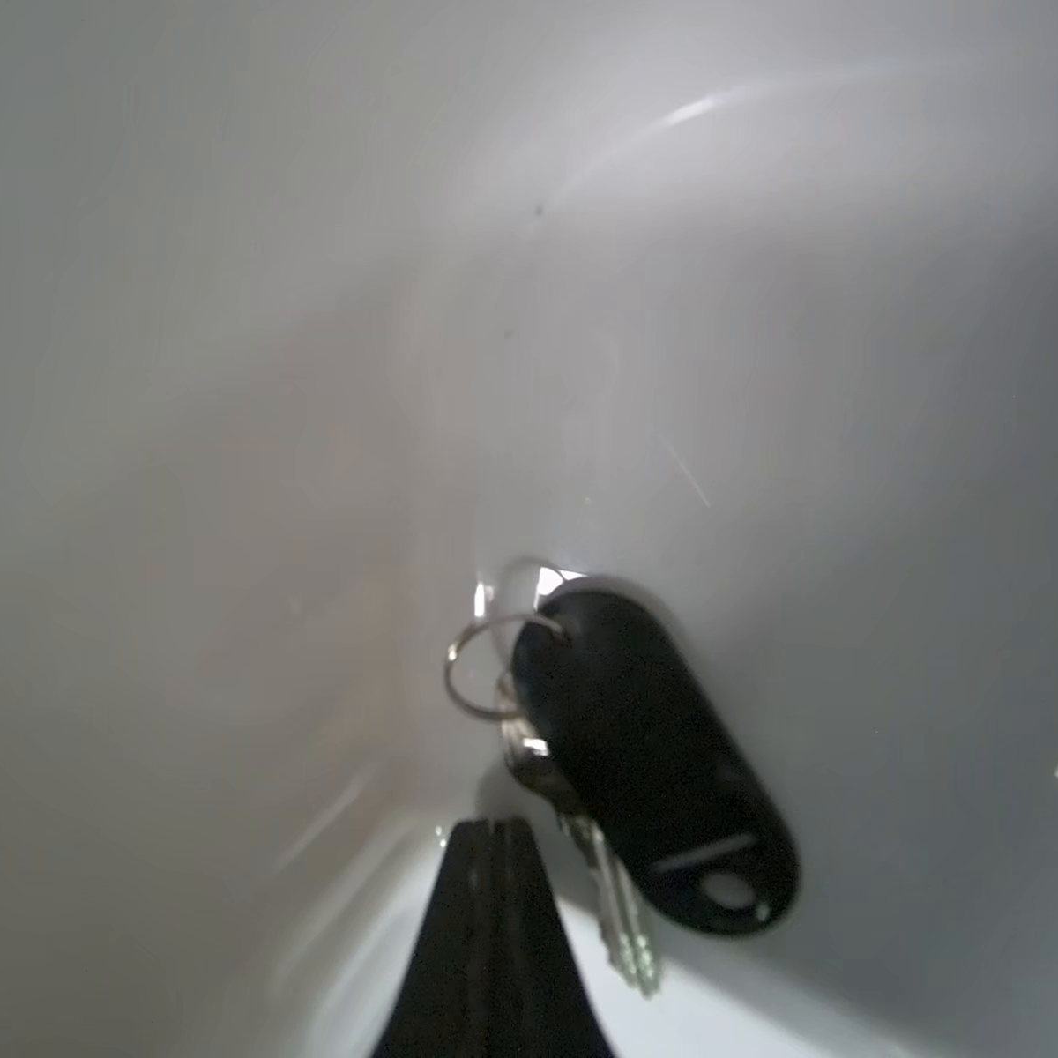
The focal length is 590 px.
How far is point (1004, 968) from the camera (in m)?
0.068
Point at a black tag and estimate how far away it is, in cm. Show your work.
Location: (644, 751)
Opposite edges: (549, 598), (757, 931)
Span in pixels = sqrt((757 - 549)^2 + (931 - 598)^2) = 393 px
Physical span ≈ 5.0 cm
Distance from the camera = focal length * physical span / span in pixels = 590 * 5.0 / 393 = 7.5 cm
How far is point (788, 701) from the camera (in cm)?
7.0
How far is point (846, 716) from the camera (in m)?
0.067
